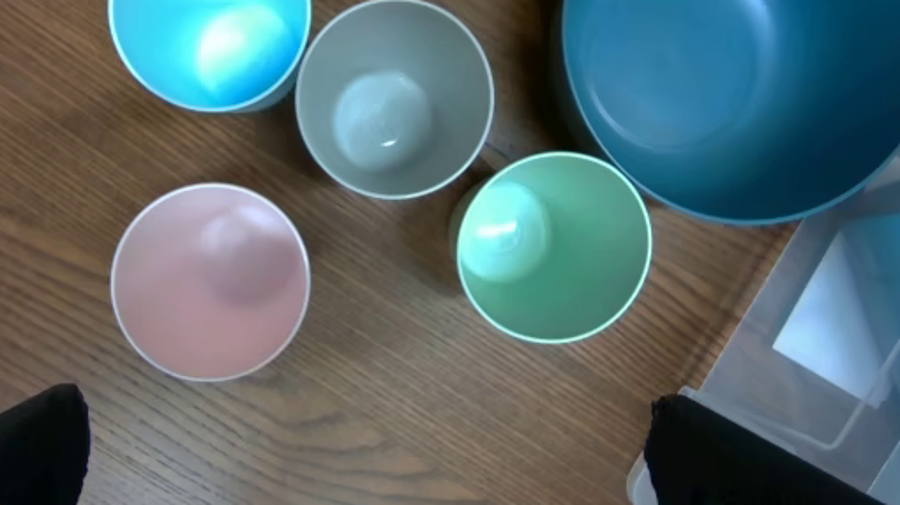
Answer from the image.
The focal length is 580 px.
fingertips to the blue bowl at column 749, row 4, full move in tool frame pls Answer: Right 20.2 cm; up 3.8 cm; forward 25.4 cm.
Looking at the gripper, is the green cup at column 549, row 230 off to its left or its right? Answer: Right.
Quick one: is the pink cup at column 212, row 278 leftward of the tool tip? Answer: Yes.
How far forward, along the gripper's axis, is the green cup at column 549, row 230 from the tips of the jaws? Answer: 20.0 cm.
depth of the pink cup at column 212, row 278 Answer: 29.4 cm.
